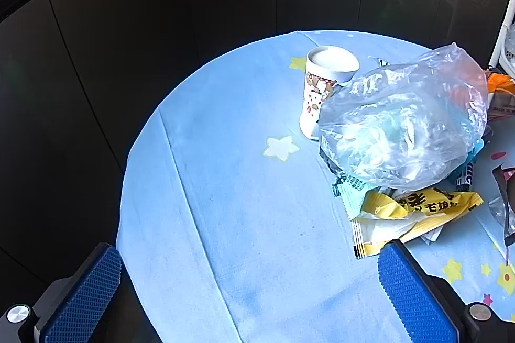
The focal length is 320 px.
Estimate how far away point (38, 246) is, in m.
0.45
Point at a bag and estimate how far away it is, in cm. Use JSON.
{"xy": [404, 124], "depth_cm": 20.3}
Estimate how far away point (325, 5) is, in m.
1.03
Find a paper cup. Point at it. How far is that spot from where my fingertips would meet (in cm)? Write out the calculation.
Where the fingertips would meet: pixel (251, 242), depth: about 13.1 cm
Paper cup: pixel (331, 65), depth: about 30.9 cm
Ahead = object depth - fingertip depth = 30.9 - 13.1 = 17.8 cm
Right of the fingertips: about 8.1 cm
Down from the fingertips: about -12.9 cm
Total distance = sqrt(ahead^2 + right^2 + down^2) = sqrt(17.8^2 + 8.1^2 + (-12.9)^2) = 23.4 cm
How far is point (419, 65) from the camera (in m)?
0.23
